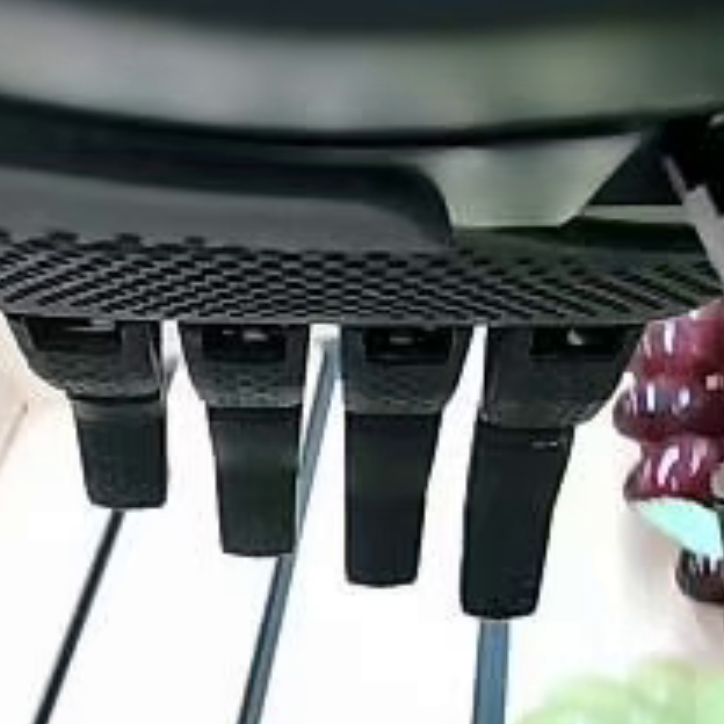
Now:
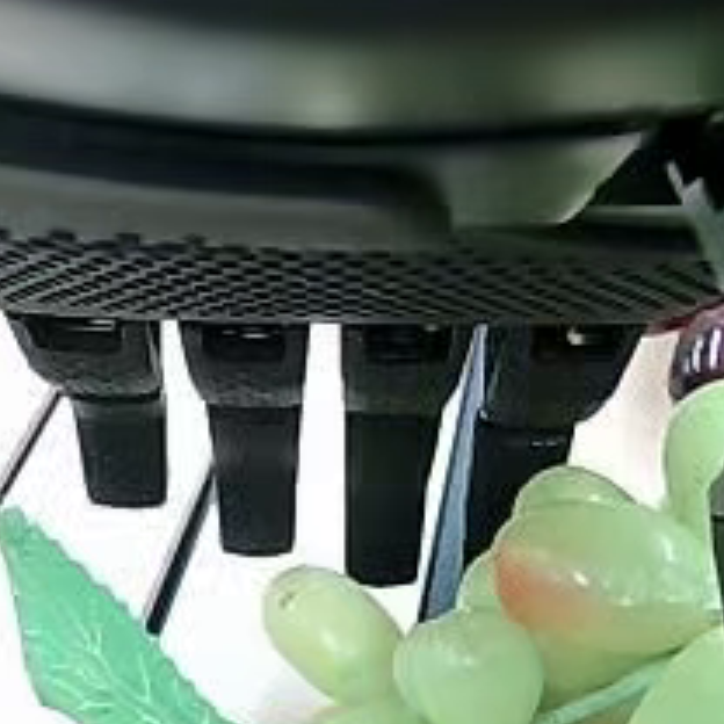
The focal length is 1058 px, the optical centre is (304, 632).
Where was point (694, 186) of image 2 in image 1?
on the gripper
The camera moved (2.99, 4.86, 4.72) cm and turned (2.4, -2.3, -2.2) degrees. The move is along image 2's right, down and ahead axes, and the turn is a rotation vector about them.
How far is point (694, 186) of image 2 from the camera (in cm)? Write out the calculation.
Match in image 1: it moves with the camera, so can't triangulate
Depth: about 6.2 cm
